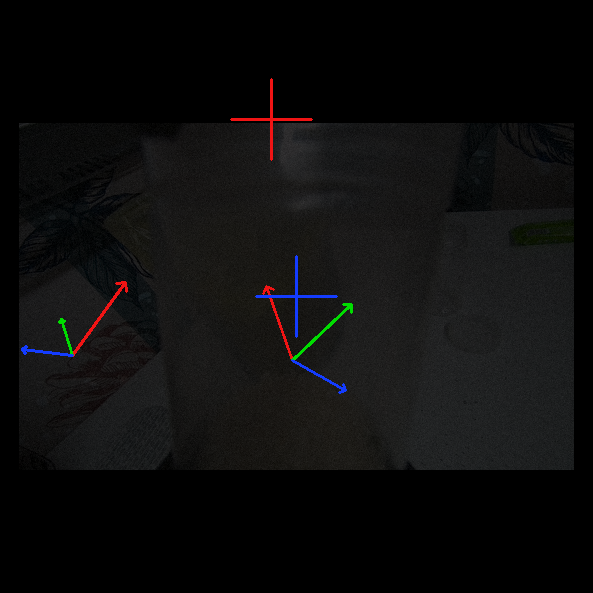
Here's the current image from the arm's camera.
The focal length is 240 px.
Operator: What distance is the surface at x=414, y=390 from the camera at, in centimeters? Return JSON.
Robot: {"result_cm": 31.3}
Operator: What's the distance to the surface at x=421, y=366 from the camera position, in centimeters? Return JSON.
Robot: {"result_cm": 32.9}
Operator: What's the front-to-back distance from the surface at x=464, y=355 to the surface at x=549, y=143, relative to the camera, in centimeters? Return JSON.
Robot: {"result_cm": 13.3}
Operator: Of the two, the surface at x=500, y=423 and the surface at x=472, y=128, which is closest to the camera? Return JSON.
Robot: {"result": "surface at x=500, y=423"}
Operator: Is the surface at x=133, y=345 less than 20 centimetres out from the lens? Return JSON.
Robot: {"result": false}
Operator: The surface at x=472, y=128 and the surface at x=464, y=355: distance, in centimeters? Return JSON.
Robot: {"result_cm": 44.3}
